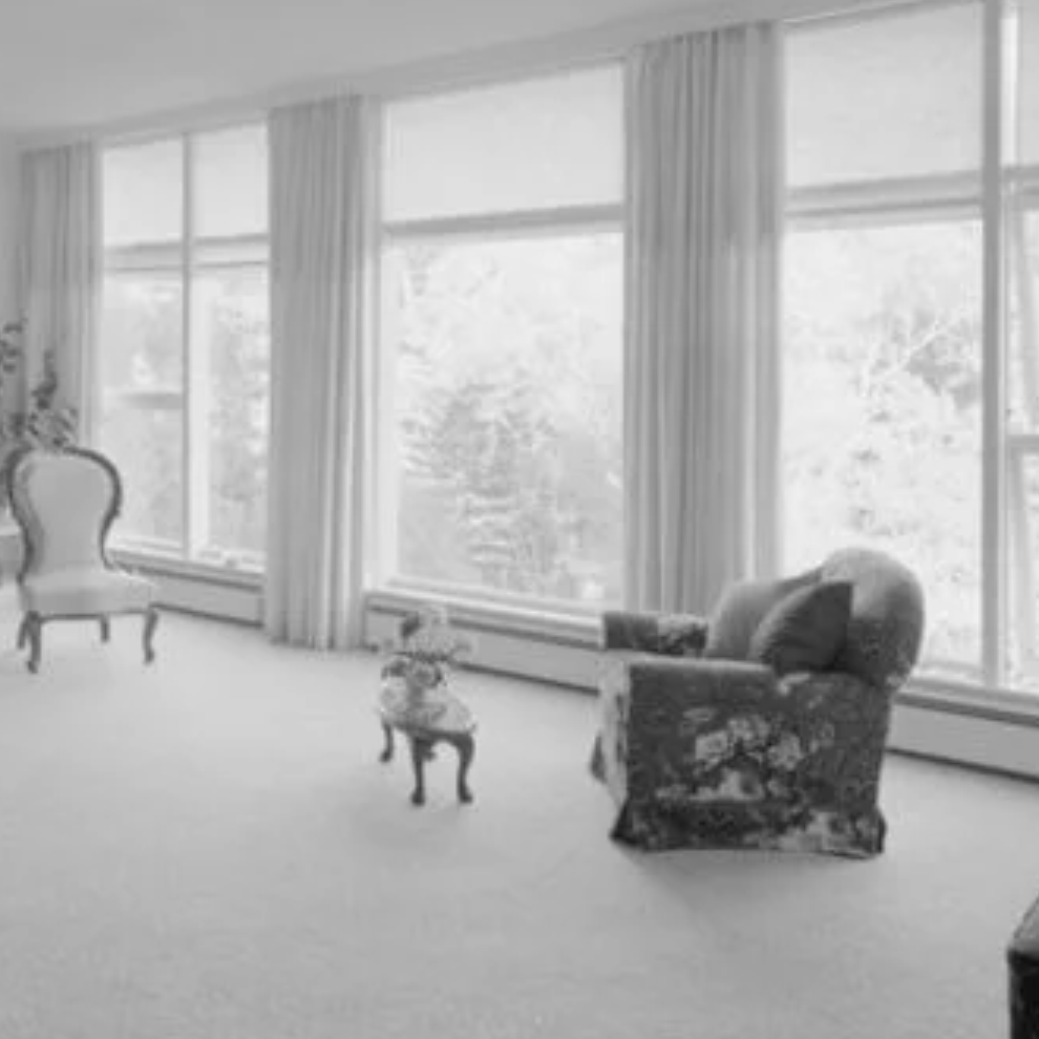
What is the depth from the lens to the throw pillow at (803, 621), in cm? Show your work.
Edge pixels: (757, 631), (848, 630)
Physical size parallel to the image plane ≈ 26.1 cm
Size in pixels = √((848 - 757)² + (631 - 630)²) = 91 px
Focal length ≈ 1230 px
Distance = focal length · physical size / size in pixels = 1230 · 26.1 / 91 = 352.8 cm
